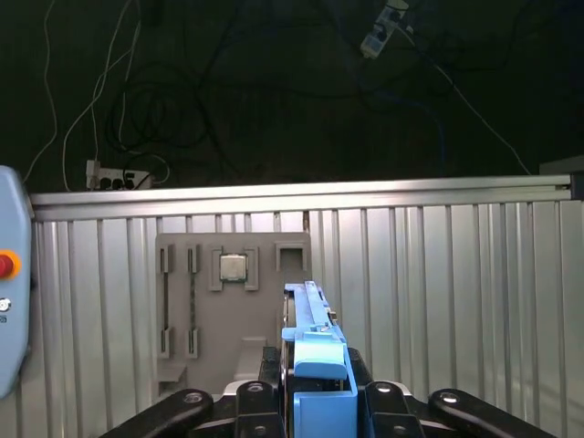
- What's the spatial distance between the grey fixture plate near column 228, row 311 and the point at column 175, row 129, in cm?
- About 101.0 centimetres apart.
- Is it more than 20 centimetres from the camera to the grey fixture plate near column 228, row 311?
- Yep.
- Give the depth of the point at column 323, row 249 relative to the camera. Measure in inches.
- 19.5 inches from the camera.
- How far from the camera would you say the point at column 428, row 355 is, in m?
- Close to 0.502 metres.
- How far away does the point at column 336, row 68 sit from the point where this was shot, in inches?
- The point at column 336, row 68 sits about 51.6 inches away.
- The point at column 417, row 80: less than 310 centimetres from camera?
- Yep.
